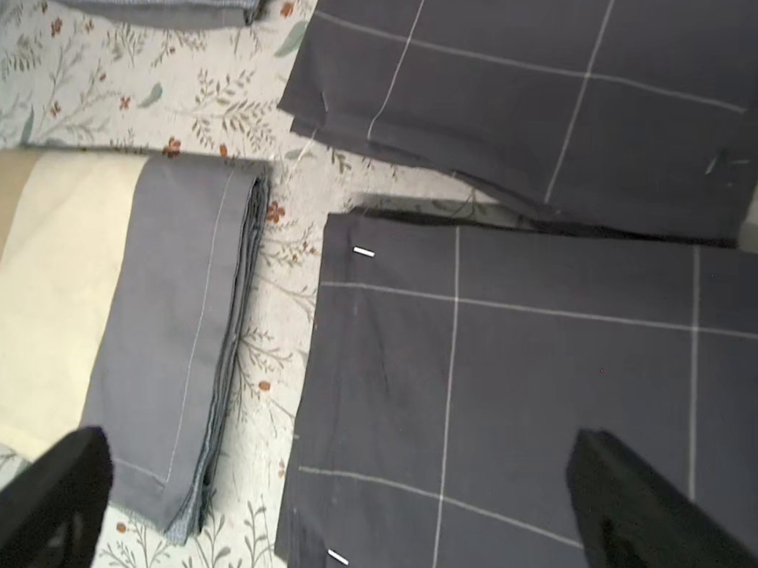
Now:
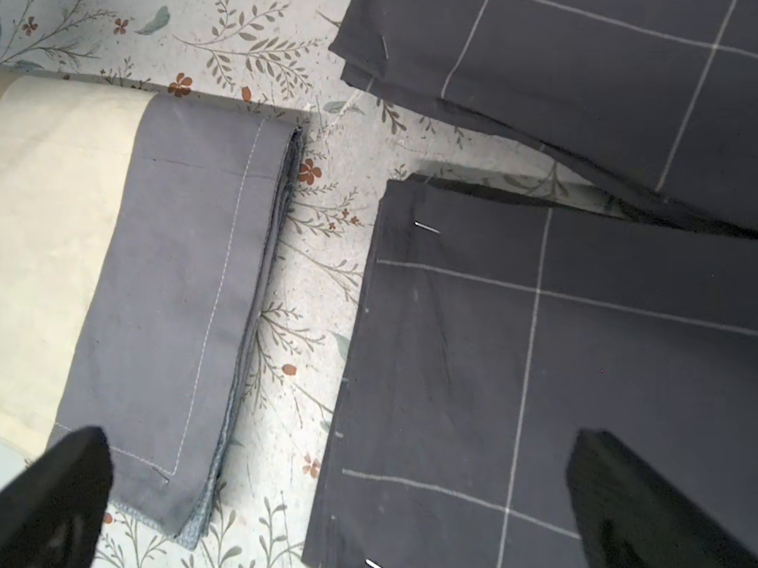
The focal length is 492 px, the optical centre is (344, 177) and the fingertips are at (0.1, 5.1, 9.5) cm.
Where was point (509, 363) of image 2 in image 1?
[435, 364]
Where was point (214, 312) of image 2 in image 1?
[197, 337]
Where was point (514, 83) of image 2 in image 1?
[427, 122]
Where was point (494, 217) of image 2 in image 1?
[415, 238]
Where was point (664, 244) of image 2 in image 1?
[552, 250]
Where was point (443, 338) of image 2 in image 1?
[380, 346]
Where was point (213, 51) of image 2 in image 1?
[196, 116]
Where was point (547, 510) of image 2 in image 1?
[475, 495]
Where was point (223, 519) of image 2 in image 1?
[215, 523]
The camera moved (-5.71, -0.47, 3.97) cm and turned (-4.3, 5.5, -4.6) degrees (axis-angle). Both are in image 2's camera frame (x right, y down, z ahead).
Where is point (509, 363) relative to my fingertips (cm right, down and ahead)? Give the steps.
Match in image 1: (435, 364)
Lens distortion: small
Corrected for the turn = (435, 364) rotated by (4.3, -5.5, 4.6) degrees = (372, 326)
Disparity in x = 372 - 509 = -137 px
Pixels from centre = 372 - 344 = 28 px
Depth = (focal length · move right - pixels from centre · move ahead) / disparity = (492 · (-5.71) - 28 · 3.97) / (-137) = (-2809.32 - 111.16) / (-137) = -2920.48 / (-137) = 21.3 cm
Right of the camera ≈ 7.2 cm
Down from the camera ≈ 7.5 cm
Offset = (right, down, depth) - fingertips = (7.2, 7.5, 21.3) - (0.1, 5.1, 9.5) = (7.1, 2.4, 11.8) cm
If I closed now, would that point be between the fingertips? no
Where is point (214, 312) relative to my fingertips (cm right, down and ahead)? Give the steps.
Match in image 1: (197, 337)
Lens distortion: small
Corrected for the turn = (197, 337) rotated by (4.3, -5.5, 4.6) degrees = (136, 288)
Disparity in x = 136 - 214 = -78 px
Pixels from centre = 136 - 344 = -208 px
Depth = (focal length · move right - pixels from centre · move ahead) / disparity = (492 · (-5.71) - (-208) · 3.97) / (-78) = (-2809.32 - (-825.76)) / (-78) = -1983.56 / (-78) = 25.4 cm
Right of the camera ≈ -6.7 cm
Down from the camera ≈ 6.5 cm
Offset = (right, down, depth) - fingertips = (-6.7, 6.5, 25.4) - (0.1, 5.1, 9.5) = (-6.8, 1.4, 15.9) cm
If I closed now, would that point be between the fingertips? no
